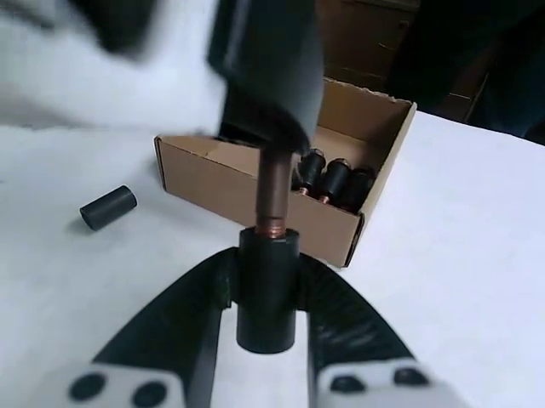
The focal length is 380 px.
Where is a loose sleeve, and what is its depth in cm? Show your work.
Location: (109, 206)
Edge pixels: (102, 196), (115, 219)
Apparent size = sqrt((115 - 102)^2 + (219 - 196)^2) = 26 px
Real size ≈ 1.9 cm
Distance = focal length * real size / apparent size = 380 * 1.9 / 26 = 27.8 cm
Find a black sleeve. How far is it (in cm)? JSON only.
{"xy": [266, 311], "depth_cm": 12.5}
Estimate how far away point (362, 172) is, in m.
0.308
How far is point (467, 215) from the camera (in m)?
0.314
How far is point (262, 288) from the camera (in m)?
0.123
